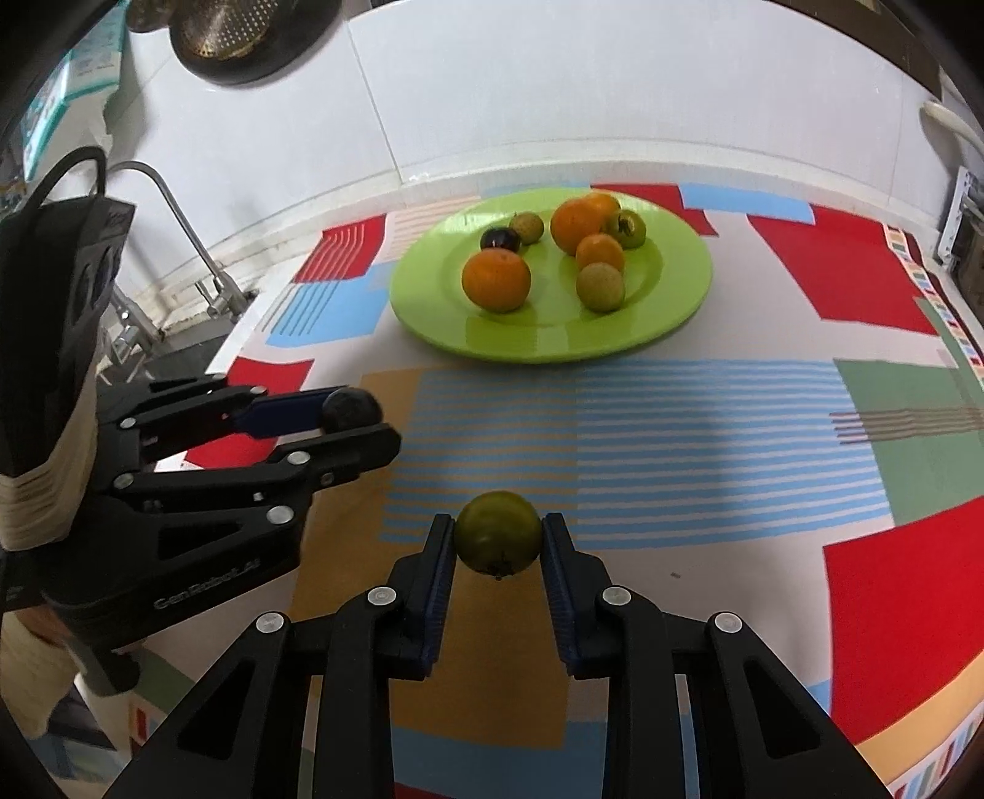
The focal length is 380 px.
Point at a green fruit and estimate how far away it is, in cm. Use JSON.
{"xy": [499, 541], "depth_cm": 10.2}
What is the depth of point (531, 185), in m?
0.309
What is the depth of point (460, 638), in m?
0.127
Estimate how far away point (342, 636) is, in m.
0.060
